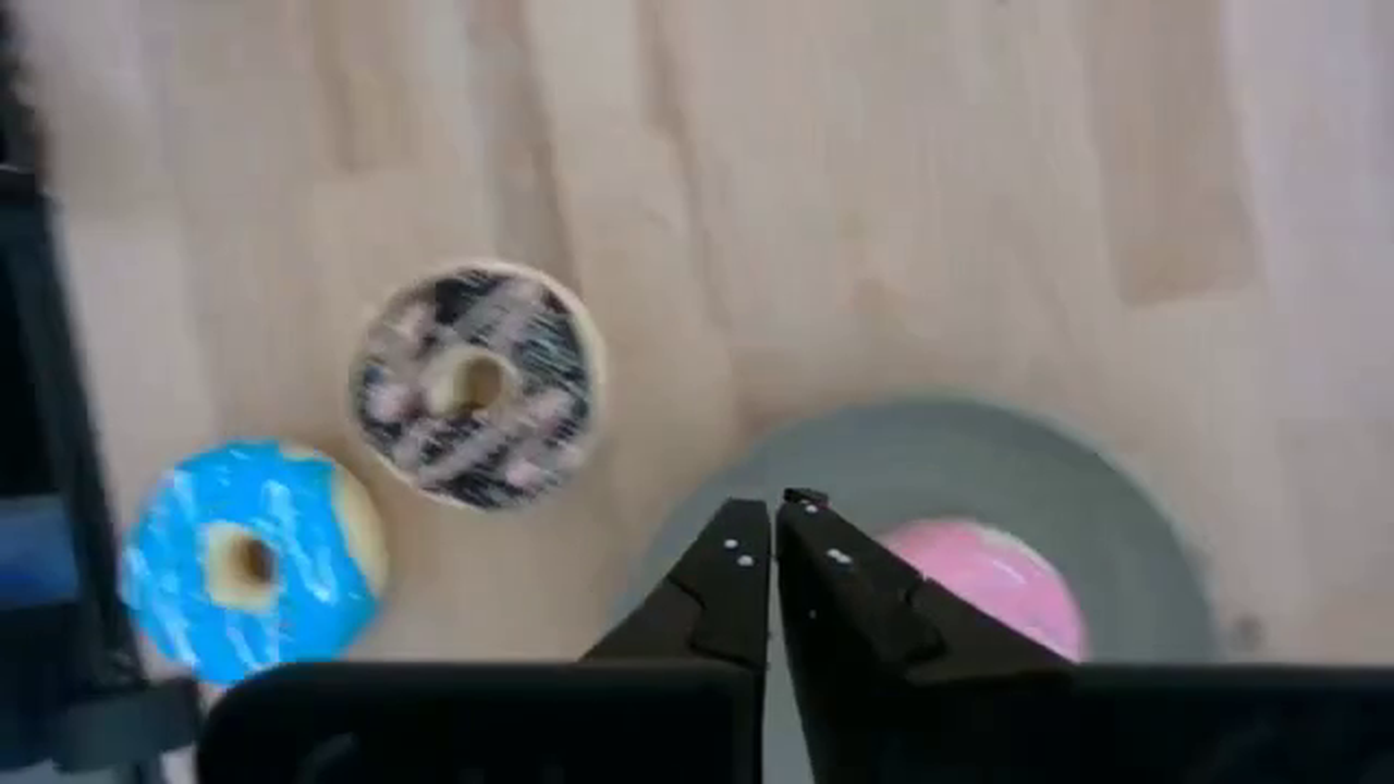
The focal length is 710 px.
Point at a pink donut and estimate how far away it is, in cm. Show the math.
Pixel: (992, 586)
Edge pixels: (911, 523), (1084, 625)
Size in pixels = √((1084 - 911)² + (625 - 523)²) = 201 px
Actual size ≈ 6.3 cm
Distance = focal length × actual size / size in pixels = 710 × 6.3 / 201 = 22.3 cm
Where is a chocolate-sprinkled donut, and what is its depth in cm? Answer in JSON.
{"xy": [473, 382], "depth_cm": 22.4}
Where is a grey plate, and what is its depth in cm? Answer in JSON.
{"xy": [1092, 471], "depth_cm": 23.9}
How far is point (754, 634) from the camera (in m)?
0.064
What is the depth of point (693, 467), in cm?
24.6
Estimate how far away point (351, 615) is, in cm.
23.0
